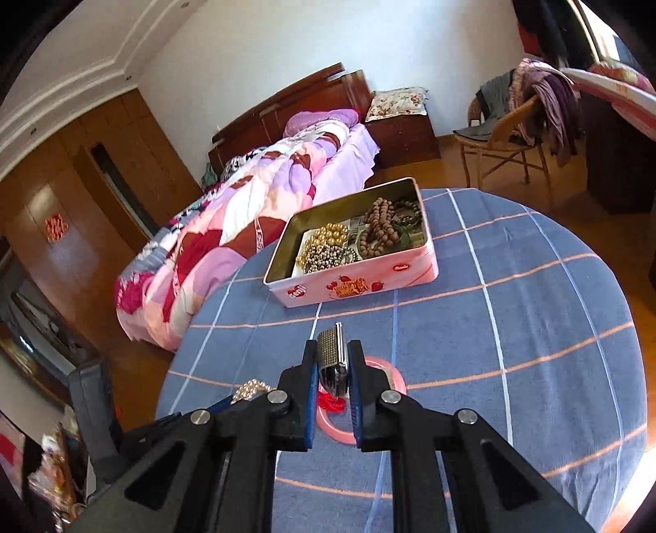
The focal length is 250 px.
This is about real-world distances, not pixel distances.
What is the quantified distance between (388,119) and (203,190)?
2.817 m

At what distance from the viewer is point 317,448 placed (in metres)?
0.173

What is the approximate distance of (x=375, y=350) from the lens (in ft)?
0.728

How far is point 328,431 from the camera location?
0.573 feet

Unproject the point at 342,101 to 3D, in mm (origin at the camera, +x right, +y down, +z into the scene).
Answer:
(101, -1541, 1743)

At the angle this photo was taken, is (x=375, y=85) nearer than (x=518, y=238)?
No

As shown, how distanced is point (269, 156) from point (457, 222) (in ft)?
5.298

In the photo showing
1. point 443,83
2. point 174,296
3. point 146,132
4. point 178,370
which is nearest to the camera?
point 178,370

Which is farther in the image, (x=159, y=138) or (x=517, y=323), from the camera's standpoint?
(x=159, y=138)

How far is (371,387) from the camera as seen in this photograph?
8.3 cm

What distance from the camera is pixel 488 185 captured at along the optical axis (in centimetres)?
124.6

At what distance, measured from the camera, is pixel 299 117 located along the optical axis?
6.040 ft

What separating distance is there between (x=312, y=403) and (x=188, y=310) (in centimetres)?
78.2

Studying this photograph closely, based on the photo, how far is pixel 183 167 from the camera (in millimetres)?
2922

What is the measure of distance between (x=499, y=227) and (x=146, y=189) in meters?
3.544

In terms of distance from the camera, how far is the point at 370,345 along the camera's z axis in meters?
0.228

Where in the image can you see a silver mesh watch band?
(331, 345)

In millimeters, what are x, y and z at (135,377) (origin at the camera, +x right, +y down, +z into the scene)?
(-1607, 786, 1496)
